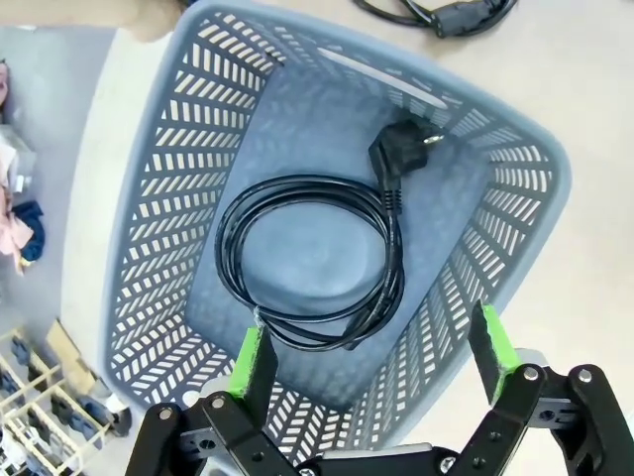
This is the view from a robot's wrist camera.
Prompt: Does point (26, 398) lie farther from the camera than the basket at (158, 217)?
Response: Yes

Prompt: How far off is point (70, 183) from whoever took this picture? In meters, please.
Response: 1.55 meters

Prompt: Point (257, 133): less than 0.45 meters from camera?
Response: Yes

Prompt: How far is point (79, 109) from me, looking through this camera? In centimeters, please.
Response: 143 centimeters

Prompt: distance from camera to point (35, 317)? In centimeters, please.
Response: 195 centimeters

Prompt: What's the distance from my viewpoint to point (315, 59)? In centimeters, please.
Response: 22 centimeters

